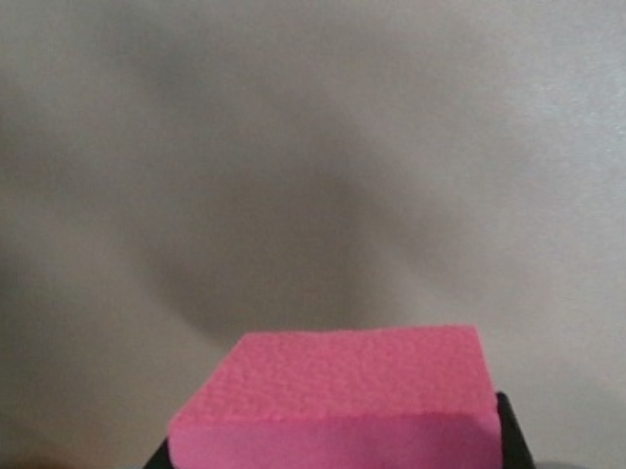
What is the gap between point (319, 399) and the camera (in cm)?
13.6

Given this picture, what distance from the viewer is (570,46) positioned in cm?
22.4

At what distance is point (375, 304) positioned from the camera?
0.864ft

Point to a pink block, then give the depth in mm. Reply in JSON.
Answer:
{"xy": [340, 459], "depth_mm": 126}

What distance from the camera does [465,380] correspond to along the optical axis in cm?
13.7

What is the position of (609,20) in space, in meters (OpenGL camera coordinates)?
(0.102, 0.074, -0.219)

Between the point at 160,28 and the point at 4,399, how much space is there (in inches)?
6.73

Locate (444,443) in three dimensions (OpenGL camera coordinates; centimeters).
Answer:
(2.4, -3.7, -12.3)

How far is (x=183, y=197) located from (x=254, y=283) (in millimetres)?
43

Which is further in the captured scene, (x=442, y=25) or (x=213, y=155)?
(x=213, y=155)

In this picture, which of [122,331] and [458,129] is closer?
[458,129]

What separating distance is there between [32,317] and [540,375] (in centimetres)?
20.5

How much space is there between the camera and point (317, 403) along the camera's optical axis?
135mm

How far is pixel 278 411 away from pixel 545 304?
15.0 centimetres

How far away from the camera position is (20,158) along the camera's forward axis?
0.280m

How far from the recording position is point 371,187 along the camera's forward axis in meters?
0.252

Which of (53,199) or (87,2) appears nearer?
(87,2)

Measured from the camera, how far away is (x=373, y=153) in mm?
249
